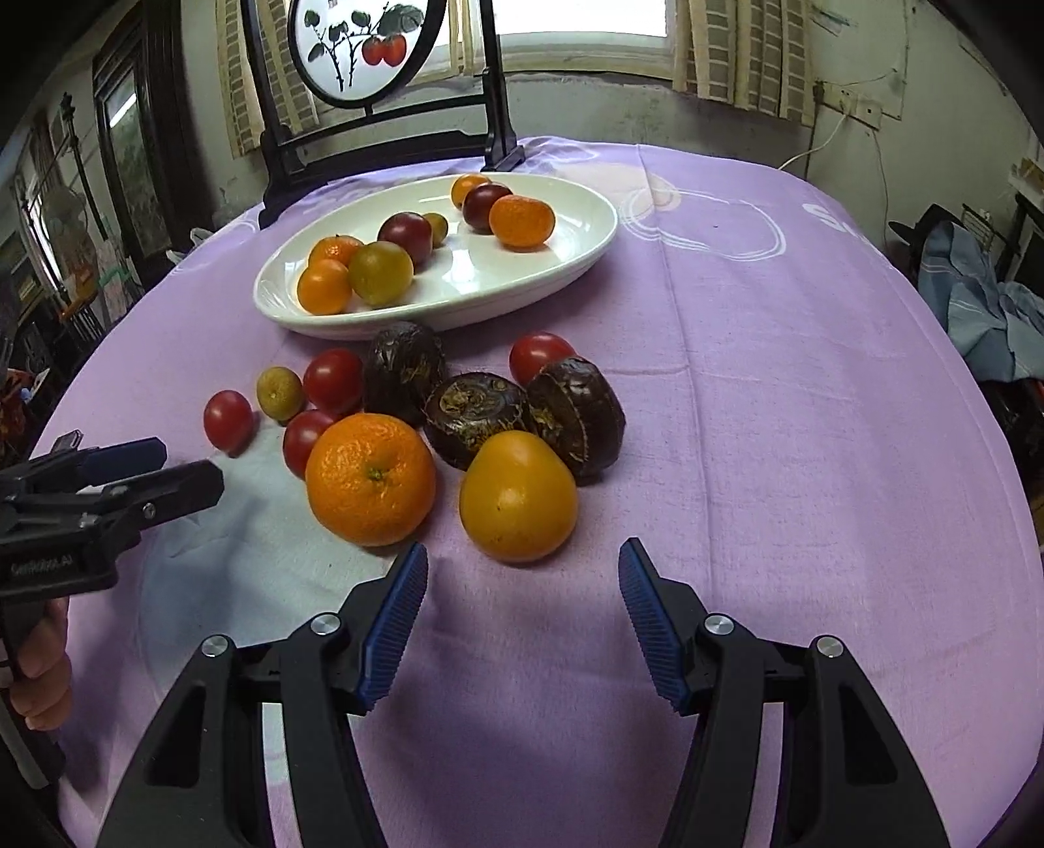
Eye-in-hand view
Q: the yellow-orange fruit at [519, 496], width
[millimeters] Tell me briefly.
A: Somewhere near 38 mm.
